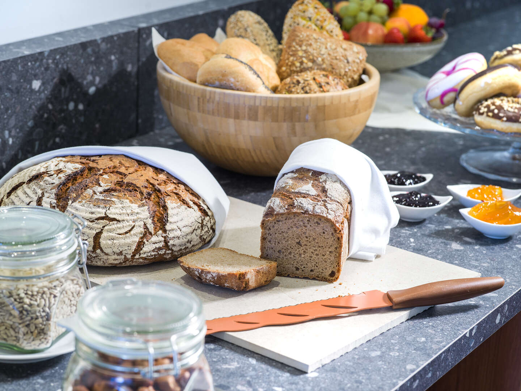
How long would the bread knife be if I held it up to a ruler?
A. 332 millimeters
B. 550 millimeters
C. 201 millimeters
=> A. 332 millimeters
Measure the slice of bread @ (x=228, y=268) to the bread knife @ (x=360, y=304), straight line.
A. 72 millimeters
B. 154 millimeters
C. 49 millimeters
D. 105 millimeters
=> B. 154 millimeters
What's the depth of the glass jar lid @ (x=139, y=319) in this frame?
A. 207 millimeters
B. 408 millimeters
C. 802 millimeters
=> C. 802 millimeters
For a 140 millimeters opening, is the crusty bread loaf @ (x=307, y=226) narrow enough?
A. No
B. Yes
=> B. Yes
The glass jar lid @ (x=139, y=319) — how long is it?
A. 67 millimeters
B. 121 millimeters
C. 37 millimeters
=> B. 121 millimeters
